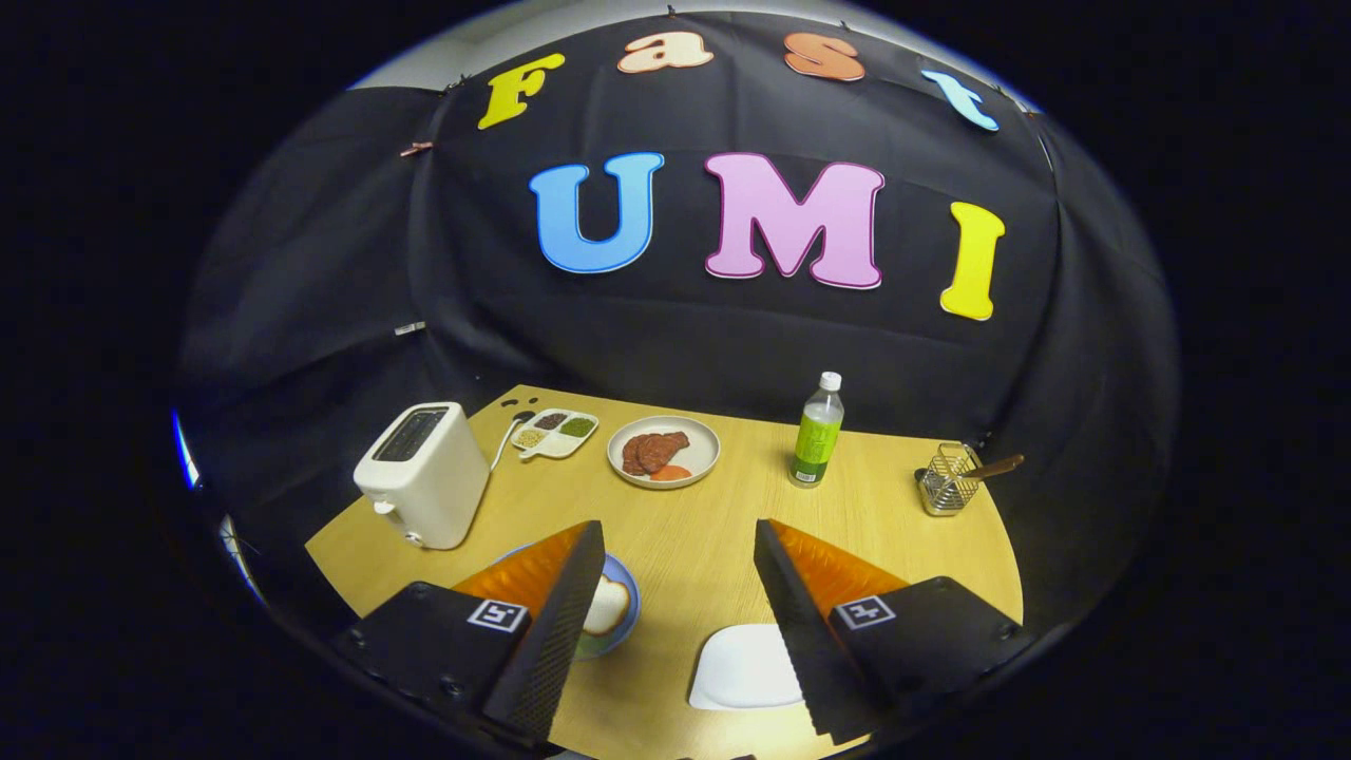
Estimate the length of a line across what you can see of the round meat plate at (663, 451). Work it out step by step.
Real span ≈ 20.5 cm
Edge pixels: (607, 452), (719, 452)
Apparent span = 719 - 607 = 112 px
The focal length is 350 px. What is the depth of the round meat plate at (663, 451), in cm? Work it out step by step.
Depth = focal length × real span / apparent span = 350 × 20.5 / 112 = 64.1 cm
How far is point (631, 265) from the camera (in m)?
0.683
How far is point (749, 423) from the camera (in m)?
0.728
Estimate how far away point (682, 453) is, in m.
0.631
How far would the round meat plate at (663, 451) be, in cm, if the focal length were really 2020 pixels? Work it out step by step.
Depth = focal length × real span / apparent span = 2020 × 20.5 / 112 = 369.7 cm
